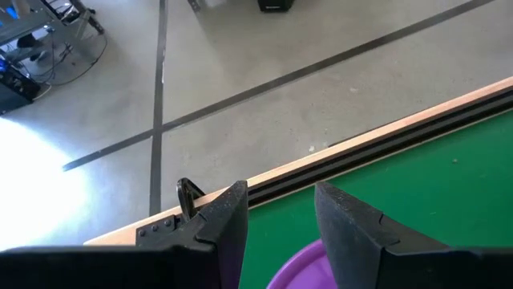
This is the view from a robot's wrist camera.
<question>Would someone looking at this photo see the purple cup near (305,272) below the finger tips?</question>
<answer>yes</answer>
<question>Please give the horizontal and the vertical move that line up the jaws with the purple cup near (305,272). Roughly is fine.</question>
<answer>right by 23 mm, then down by 90 mm</answer>
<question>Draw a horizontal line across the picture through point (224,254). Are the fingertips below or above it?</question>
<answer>above</answer>
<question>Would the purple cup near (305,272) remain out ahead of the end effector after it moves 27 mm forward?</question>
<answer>yes</answer>
